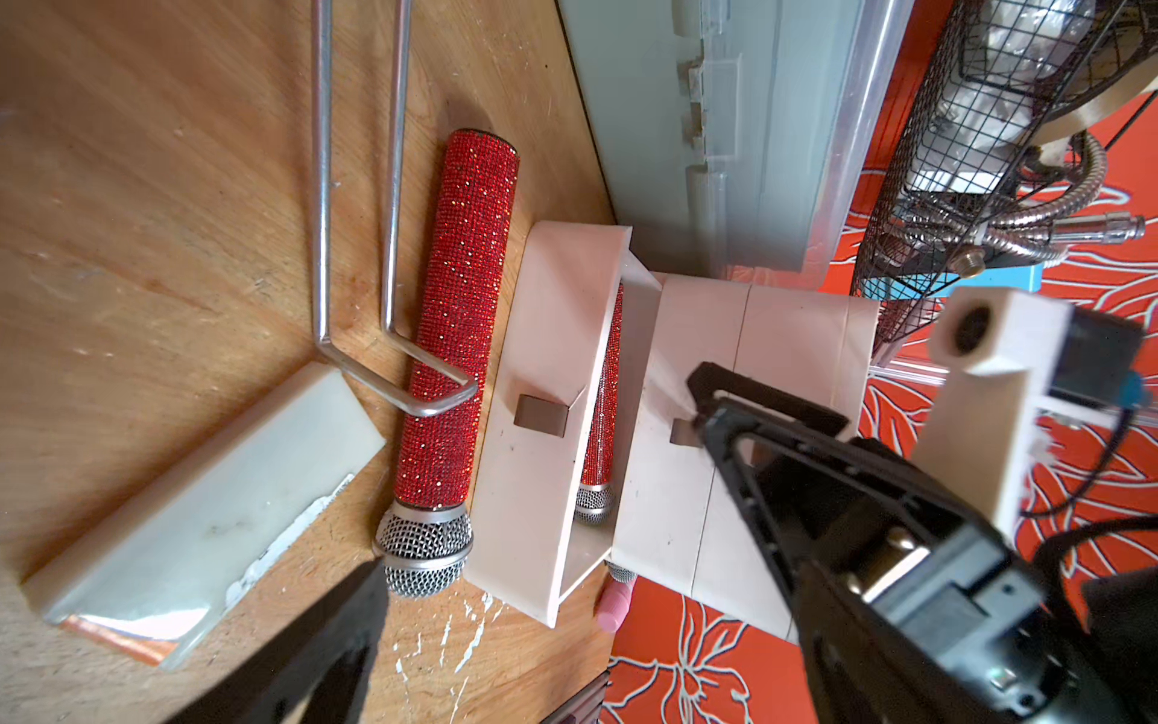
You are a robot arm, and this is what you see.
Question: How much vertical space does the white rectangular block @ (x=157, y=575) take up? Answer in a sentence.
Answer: It's 2.0 cm tall.

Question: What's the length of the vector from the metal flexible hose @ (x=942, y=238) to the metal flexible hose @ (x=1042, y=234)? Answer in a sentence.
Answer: That's roughly 6.6 cm.

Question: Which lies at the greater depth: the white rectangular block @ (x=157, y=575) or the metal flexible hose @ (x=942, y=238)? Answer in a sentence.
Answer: The metal flexible hose is further.

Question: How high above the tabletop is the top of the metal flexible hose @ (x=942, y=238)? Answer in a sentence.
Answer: It reaches 31.1 cm.

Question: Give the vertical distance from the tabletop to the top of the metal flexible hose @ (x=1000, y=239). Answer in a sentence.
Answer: It reaches 38.6 cm.

